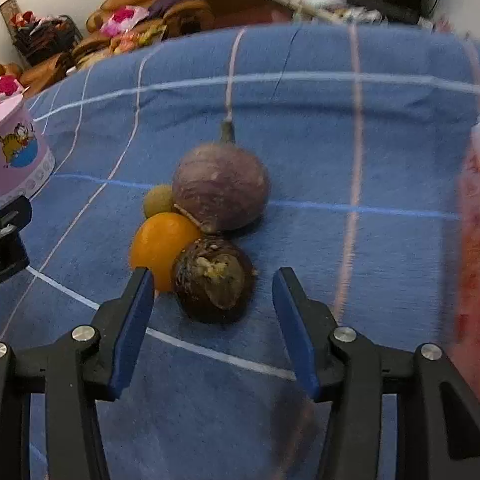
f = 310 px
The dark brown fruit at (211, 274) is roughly 3.6 cm across.
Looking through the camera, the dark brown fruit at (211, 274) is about 11.8 cm away.
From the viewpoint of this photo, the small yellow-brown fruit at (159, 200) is 17.1 cm away.
